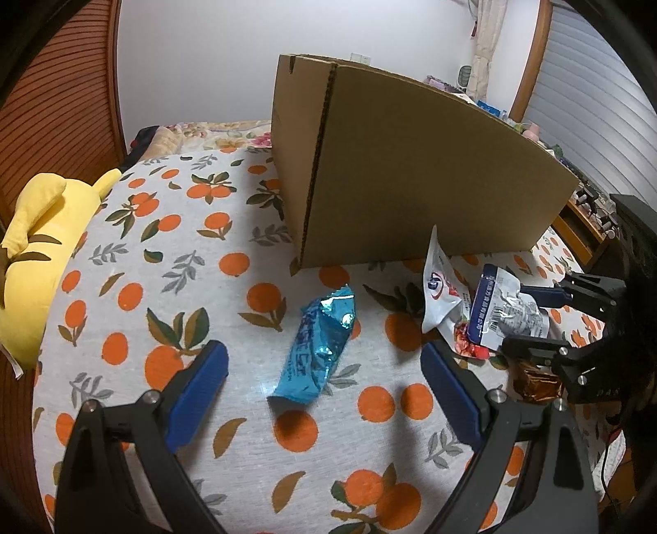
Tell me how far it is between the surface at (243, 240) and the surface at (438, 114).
14.7 cm
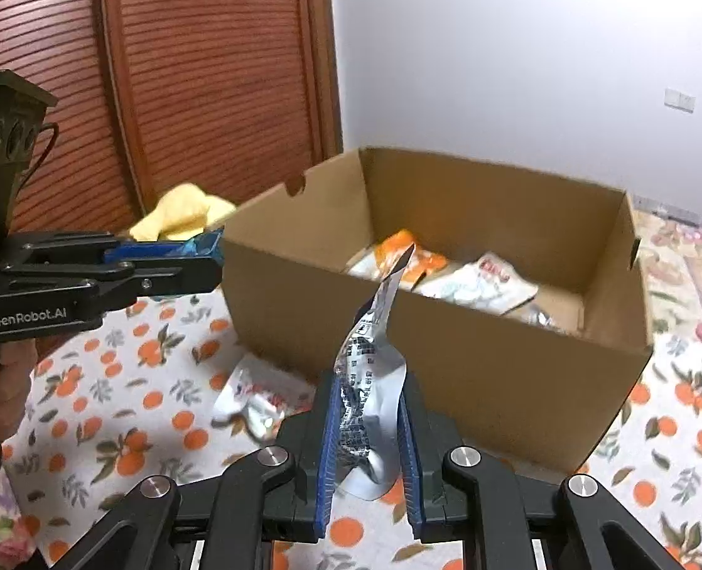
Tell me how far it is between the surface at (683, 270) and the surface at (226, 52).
144.5 cm
